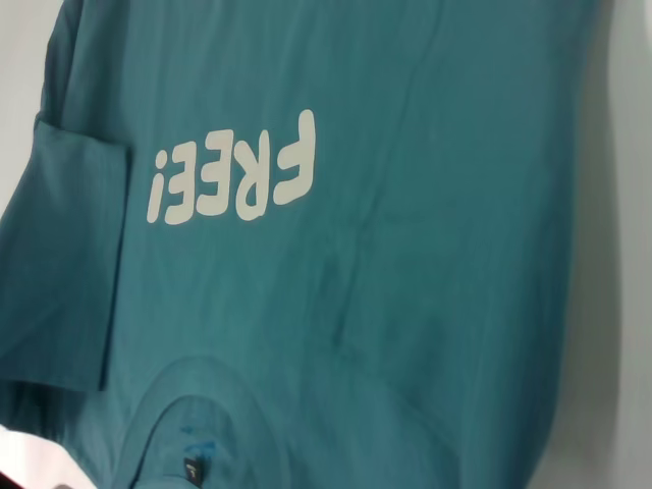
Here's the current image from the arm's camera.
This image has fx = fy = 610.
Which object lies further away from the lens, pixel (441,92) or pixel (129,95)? Pixel (129,95)
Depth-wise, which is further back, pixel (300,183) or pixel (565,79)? Pixel (300,183)
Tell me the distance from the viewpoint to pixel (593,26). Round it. About 9 in
